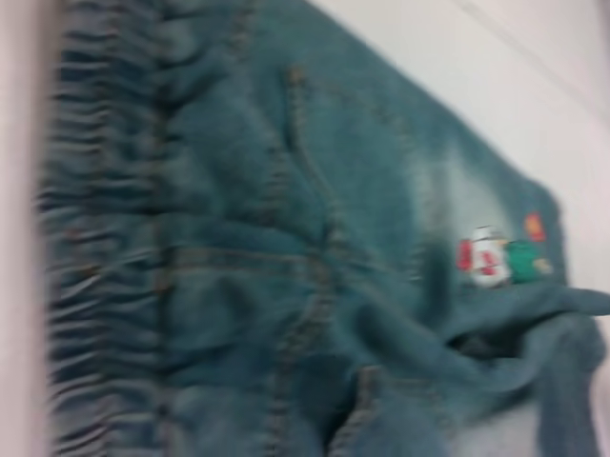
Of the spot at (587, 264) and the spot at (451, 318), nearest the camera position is the spot at (451, 318).
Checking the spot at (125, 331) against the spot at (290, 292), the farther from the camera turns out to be the spot at (290, 292).
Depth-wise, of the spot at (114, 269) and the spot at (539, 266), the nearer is the spot at (114, 269).
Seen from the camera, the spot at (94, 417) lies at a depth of 20.6 cm.
